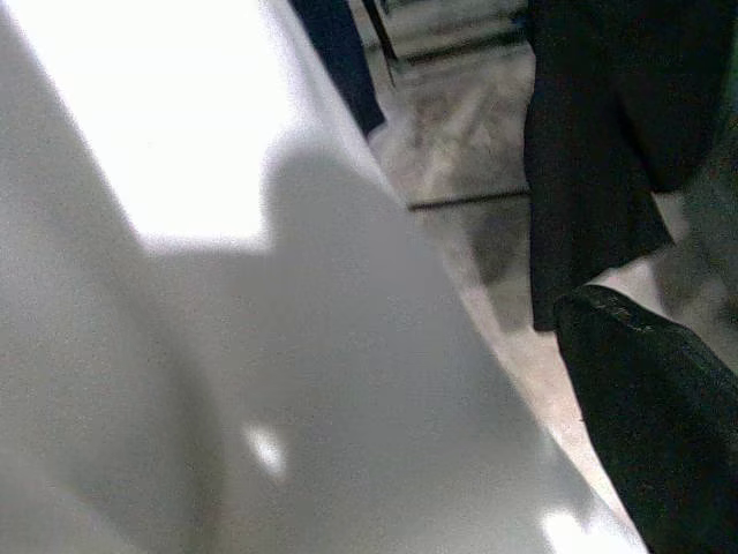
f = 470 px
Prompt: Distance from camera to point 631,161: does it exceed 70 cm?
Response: No

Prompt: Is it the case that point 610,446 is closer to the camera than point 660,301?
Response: Yes

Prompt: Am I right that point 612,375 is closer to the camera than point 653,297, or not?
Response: Yes

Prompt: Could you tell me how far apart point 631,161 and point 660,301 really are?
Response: 44.0 cm

